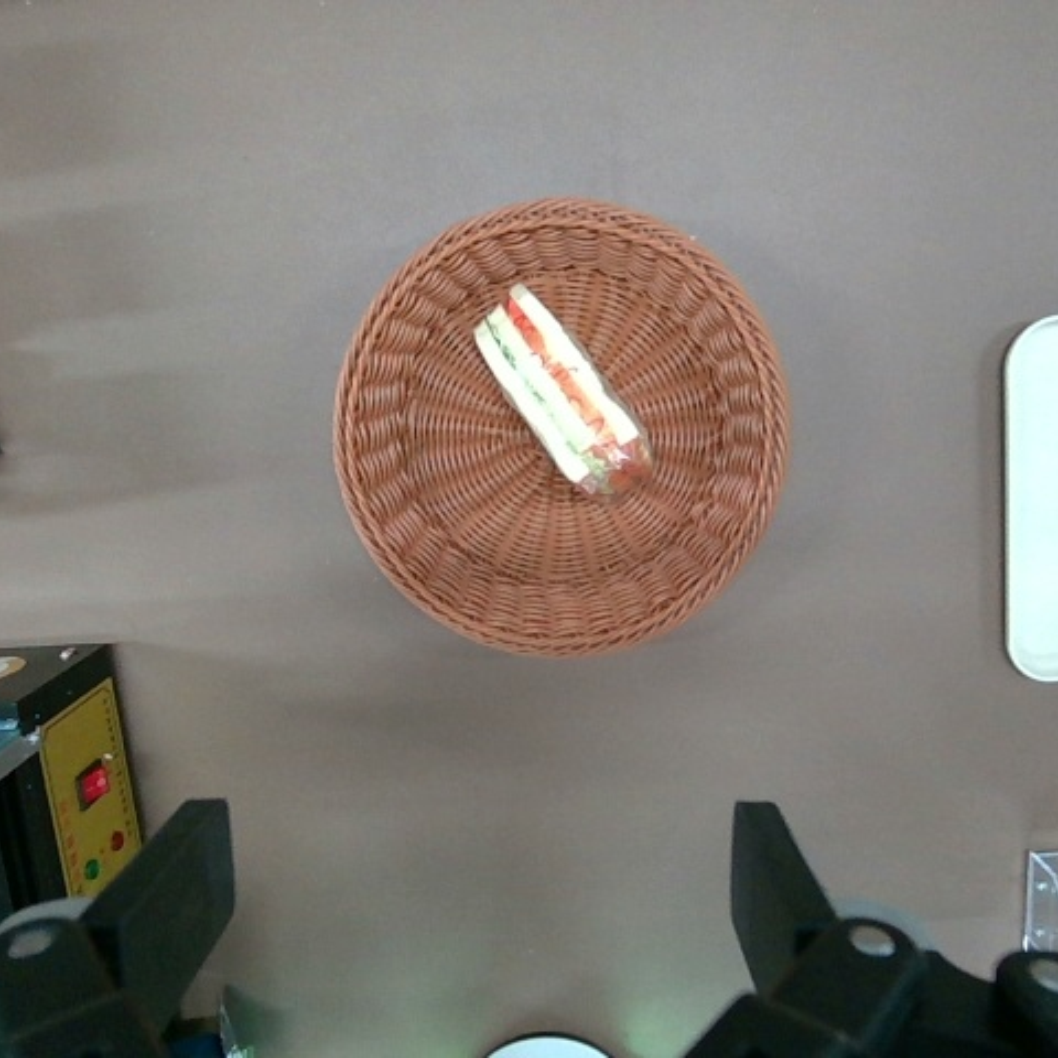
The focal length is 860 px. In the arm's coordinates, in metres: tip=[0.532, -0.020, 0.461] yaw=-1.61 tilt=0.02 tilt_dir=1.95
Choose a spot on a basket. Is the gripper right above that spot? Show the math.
Basket: pixel (534, 567)
Spot straight below the gripper: (542, 505)
Error right in the picture ≈ -0.006 m
Error up in the picture ≈ -0.045 m
Picture right, in the arm's axes = (cos(yaw), sin(yaw)) = (cos(-1.61), sin(-1.61)) = (-0.039, -0.999)
Picture up, in the arm's axes = (-sin(yaw), cos(yaw)) = (0.999, -0.039)
Move = error right * picture right + error up * picture up = -0.006 * (-0.039, -0.999) + (-0.045) * (0.999, -0.039) = (-0.045, 0.008) m
New position = tip + move = (0.532, -0.020) + (-0.045, 0.008) = (0.487, -0.012) m
Length of the move = sqrt((-0.045)^2 + 0.008^2) = 0.046 m
Lined up (within 0.02 m)? 0.046 >= 0.02, so no
